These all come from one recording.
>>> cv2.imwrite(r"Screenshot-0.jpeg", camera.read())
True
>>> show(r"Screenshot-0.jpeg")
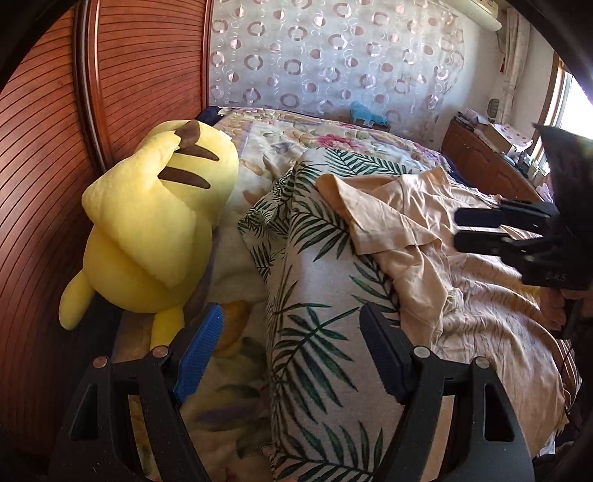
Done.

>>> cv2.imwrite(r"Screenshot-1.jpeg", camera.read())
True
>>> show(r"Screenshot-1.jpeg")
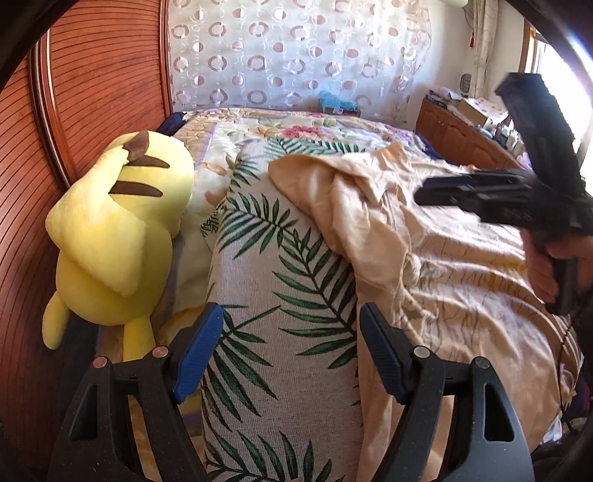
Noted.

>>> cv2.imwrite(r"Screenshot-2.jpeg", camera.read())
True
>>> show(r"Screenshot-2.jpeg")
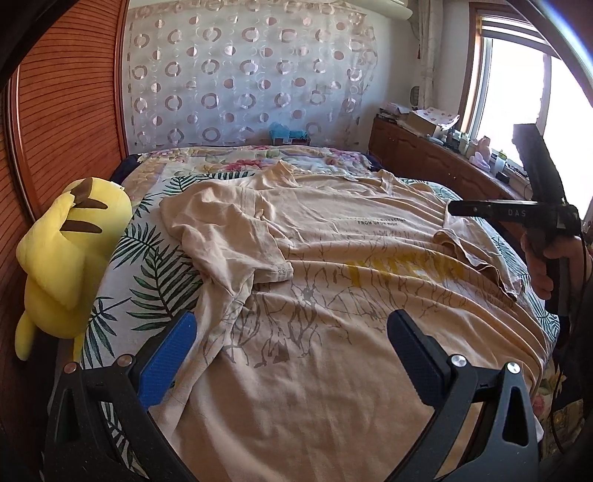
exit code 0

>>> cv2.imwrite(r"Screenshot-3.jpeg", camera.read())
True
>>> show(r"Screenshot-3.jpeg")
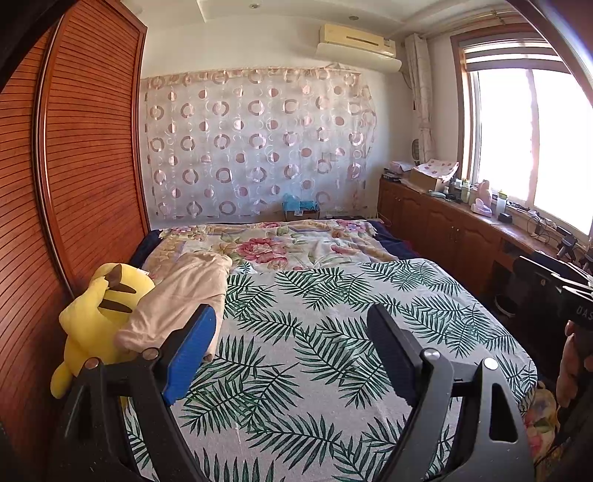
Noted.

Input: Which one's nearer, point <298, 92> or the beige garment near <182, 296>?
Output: The beige garment near <182, 296>.
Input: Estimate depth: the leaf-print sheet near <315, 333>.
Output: 34.7 cm.
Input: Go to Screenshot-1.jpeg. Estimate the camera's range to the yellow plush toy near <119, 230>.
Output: 23.0 cm.
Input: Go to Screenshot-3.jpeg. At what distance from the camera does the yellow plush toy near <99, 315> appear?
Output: 36.7 cm.
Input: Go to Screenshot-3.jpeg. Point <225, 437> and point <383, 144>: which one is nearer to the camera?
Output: Point <225, 437>.
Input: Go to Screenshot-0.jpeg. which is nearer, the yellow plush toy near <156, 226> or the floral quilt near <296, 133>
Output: The yellow plush toy.
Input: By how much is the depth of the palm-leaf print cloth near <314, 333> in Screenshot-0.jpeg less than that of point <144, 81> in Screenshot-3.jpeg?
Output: 124.2 cm.
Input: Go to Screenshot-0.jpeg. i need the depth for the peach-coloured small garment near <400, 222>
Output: 19.8 cm.
